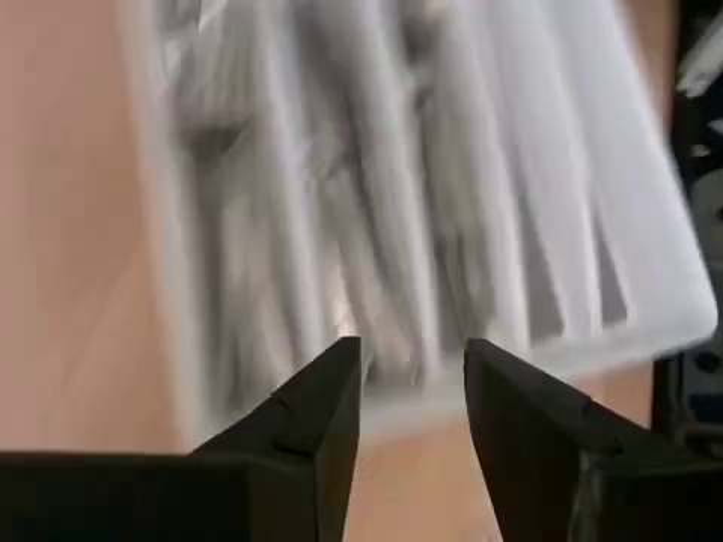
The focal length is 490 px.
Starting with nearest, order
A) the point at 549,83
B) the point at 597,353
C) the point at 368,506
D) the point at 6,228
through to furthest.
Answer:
the point at 6,228 < the point at 368,506 < the point at 597,353 < the point at 549,83

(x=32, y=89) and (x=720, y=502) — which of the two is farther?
(x=32, y=89)

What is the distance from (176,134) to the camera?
0.703 ft

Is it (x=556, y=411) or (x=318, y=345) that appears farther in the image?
(x=318, y=345)

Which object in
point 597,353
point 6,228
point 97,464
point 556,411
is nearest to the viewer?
point 97,464

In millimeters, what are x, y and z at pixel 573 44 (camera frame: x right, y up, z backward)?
(146, 157, -339)

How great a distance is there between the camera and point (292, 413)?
0.069 metres

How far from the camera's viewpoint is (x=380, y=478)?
233 millimetres

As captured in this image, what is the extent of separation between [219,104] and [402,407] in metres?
0.161

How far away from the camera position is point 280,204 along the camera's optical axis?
22.6 centimetres

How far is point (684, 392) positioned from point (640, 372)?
0.099ft

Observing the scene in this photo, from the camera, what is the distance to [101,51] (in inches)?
9.00

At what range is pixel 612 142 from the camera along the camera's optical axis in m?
0.330

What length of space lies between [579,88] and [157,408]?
33.4 cm

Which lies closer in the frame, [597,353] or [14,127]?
[14,127]

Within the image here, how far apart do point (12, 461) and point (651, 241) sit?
0.352 metres

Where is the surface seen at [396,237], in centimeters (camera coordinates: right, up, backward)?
(1.8, 1.7, -24.7)

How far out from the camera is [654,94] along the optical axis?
0.411 metres

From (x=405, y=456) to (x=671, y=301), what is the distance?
0.197 metres

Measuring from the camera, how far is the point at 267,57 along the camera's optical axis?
0.225m

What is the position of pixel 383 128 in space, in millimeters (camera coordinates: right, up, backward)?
(11, 73, -252)

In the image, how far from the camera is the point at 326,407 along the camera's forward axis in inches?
2.79
